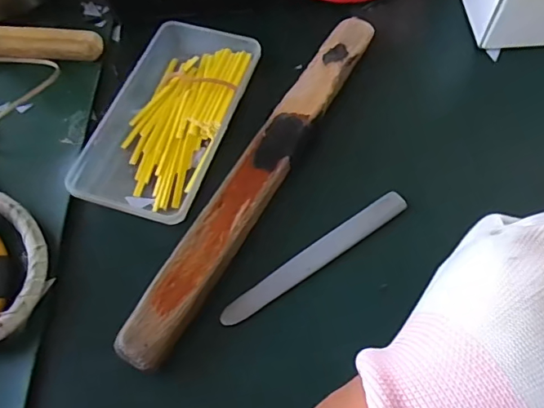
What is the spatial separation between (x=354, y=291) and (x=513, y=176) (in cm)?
13.0

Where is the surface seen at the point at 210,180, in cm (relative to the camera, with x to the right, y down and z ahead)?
(-3.9, -1.5, 31.1)

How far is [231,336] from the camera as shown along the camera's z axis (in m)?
0.274

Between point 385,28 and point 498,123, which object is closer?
point 498,123

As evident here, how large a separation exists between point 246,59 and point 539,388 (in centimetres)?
27.8

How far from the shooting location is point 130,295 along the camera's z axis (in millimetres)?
273

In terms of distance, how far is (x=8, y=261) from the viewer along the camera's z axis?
0.287 metres

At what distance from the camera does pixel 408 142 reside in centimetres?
33.0

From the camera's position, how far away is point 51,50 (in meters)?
0.362

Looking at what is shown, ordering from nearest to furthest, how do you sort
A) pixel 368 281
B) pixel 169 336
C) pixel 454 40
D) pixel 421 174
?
pixel 169 336 → pixel 368 281 → pixel 421 174 → pixel 454 40

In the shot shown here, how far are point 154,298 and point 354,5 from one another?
0.281 m

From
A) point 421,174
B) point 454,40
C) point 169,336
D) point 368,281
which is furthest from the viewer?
point 454,40

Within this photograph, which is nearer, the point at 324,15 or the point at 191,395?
the point at 191,395

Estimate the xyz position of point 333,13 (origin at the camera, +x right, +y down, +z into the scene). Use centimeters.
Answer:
(5.0, -15.4, 39.5)

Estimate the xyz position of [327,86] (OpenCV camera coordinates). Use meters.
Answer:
(0.038, -0.079, 0.329)

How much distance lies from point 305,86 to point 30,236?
197mm

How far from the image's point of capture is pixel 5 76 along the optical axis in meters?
0.380

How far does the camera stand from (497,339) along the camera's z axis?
15.8 cm

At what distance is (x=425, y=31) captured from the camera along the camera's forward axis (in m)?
0.379

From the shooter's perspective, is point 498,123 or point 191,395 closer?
point 191,395

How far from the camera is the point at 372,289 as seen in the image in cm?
28.6

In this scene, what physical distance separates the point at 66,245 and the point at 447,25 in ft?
1.050

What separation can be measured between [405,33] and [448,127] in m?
0.092
